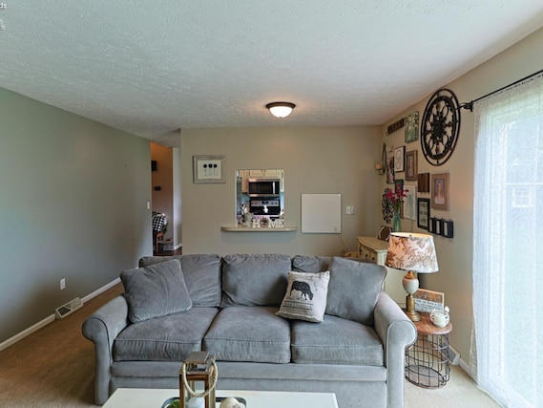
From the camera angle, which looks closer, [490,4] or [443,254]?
[490,4]

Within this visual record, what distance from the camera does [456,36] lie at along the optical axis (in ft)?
6.57

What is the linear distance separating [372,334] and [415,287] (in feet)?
1.93

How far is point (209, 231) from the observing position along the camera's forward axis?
497 centimetres

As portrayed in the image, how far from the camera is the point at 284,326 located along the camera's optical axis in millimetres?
2286

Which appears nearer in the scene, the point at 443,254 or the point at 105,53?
the point at 105,53

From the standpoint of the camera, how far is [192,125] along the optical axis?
471 centimetres

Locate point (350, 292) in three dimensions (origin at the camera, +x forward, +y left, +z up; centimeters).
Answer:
(246, -62, -69)

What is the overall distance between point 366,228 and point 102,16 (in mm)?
4172

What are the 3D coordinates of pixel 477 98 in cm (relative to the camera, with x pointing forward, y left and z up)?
(240, -157, 80)

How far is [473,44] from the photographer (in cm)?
210

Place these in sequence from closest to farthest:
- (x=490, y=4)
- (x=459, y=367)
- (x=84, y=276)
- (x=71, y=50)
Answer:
(x=490, y=4) < (x=71, y=50) < (x=459, y=367) < (x=84, y=276)

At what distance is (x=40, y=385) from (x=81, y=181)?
8.20 ft

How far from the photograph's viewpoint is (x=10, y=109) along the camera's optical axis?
3.08 metres

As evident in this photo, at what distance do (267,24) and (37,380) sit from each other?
3.06m

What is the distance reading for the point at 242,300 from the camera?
272cm

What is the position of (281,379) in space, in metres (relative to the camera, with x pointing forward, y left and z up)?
(2.09, -0.06, -1.16)

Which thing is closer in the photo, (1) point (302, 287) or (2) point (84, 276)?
(1) point (302, 287)

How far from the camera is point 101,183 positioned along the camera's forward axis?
4582 millimetres

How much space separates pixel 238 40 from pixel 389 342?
219 centimetres

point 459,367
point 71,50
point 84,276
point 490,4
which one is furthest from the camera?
point 84,276

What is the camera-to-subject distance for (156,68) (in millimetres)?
2524

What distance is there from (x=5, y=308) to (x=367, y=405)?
10.9 ft
